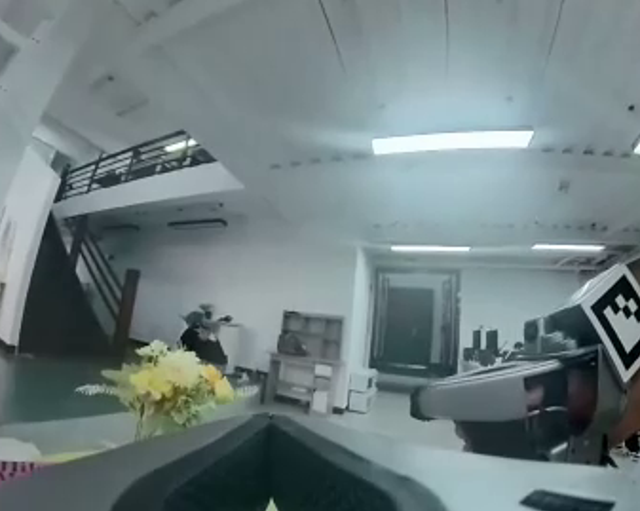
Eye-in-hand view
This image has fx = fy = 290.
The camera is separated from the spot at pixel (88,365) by two hundred forty-two centimetres.
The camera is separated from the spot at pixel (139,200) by three hundred eighty-six centimetres.
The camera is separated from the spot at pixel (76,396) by one hundred fifty-nine centimetres.
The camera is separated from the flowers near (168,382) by thirty-six centimetres.
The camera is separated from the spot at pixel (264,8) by one hundred forty-five centimetres.
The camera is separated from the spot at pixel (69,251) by four hundred twenty-seven centimetres.
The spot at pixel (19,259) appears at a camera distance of two hundred seventeen centimetres.
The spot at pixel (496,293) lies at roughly five hundred fifty-nine centimetres from the camera.
